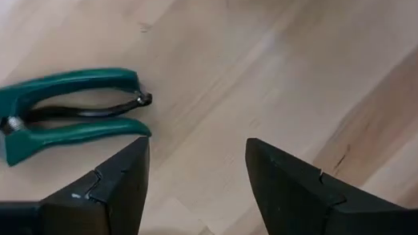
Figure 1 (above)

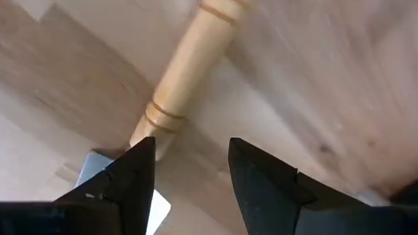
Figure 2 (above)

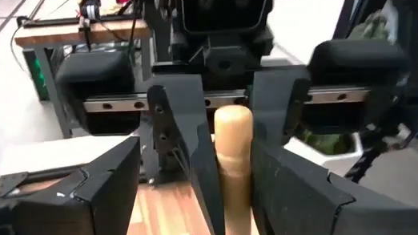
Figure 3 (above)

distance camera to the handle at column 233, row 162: 4 in
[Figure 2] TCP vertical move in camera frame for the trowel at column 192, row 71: up
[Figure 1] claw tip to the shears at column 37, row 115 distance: 5 in
